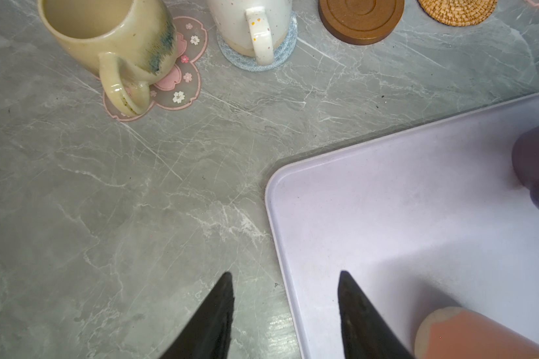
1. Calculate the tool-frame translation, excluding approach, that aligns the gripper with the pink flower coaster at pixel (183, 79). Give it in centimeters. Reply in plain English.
It's 12.4 centimeters left and 4.8 centimeters up.
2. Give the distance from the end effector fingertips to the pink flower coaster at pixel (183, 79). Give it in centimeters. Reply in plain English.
Looks like 26.4 centimeters.
